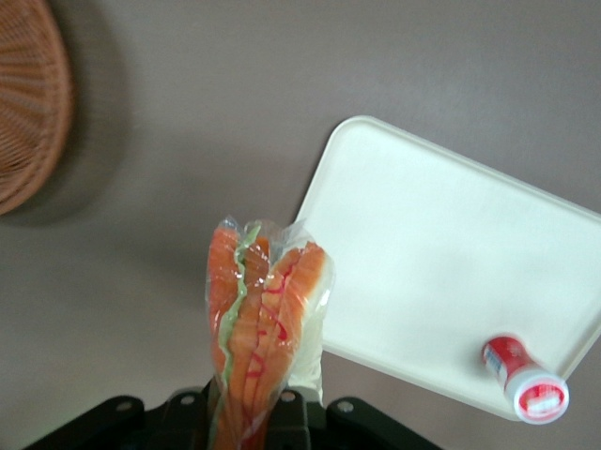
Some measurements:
Is the sandwich at (266, 319) more in the foreground than the tray at (441, 252)? Write 1 for yes and 0 for no.
1

Distance of the sandwich at (266, 319) relative to the tray at (441, 252)?
About 32.9 cm

Please give distance of the basket at (29, 103) from point (509, 391).
About 58.0 cm

30 cm — is point (509, 391) closer than that to the camera? Write 1 for yes and 0 for no.
0

What depth does the camera see point (148, 428) at?
About 10.4 cm

How far apart are point (191, 71) and point (579, 16) in real space, point to point?
About 37.9 cm

depth of point (76, 192)
About 41.4 cm

Please tell me the depth of the basket at (29, 103) as seen from the camera.
About 37.7 cm

